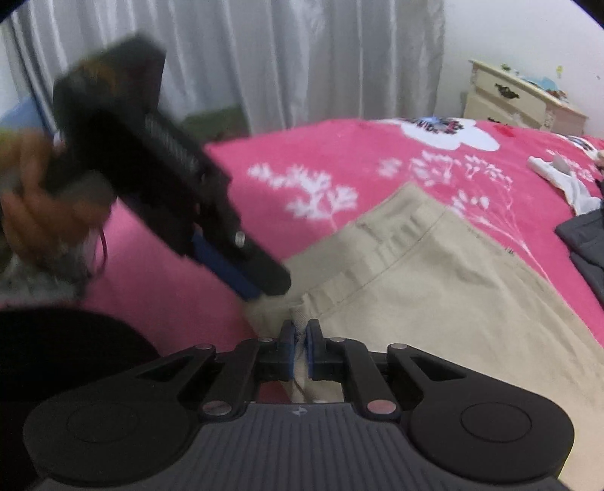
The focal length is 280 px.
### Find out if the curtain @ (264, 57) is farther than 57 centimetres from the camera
Yes

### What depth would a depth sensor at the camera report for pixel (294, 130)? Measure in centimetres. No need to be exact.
41

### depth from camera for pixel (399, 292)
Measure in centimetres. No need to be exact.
18

